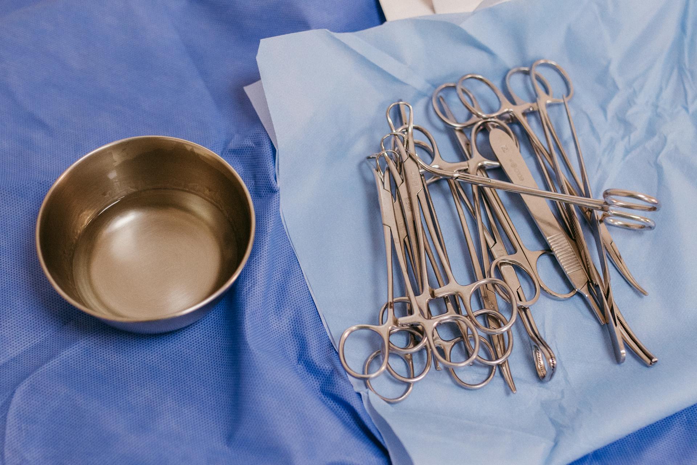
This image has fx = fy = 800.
Estimate the stainless steel bowl's real width, not how big it looks in the image. Report lengths in millimeters. Digits only.
Answer: 120
